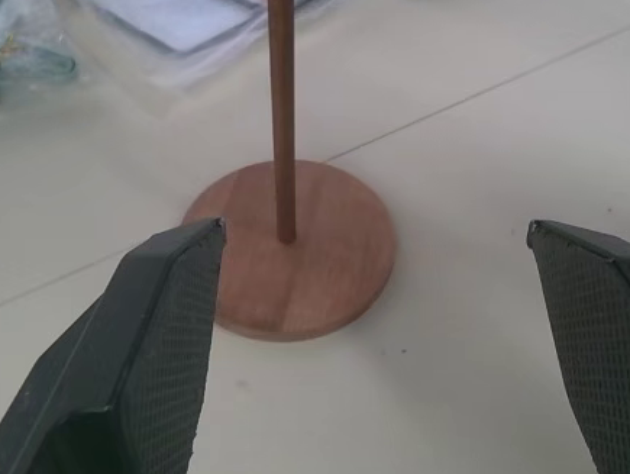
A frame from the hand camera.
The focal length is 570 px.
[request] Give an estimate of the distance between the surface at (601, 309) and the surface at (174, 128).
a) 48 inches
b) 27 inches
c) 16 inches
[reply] c) 16 inches
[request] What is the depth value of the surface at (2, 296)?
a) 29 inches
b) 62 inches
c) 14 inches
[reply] c) 14 inches
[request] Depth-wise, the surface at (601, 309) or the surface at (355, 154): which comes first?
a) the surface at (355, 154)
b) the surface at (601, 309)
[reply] b) the surface at (601, 309)
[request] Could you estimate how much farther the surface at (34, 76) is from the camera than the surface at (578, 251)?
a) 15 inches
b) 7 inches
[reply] a) 15 inches
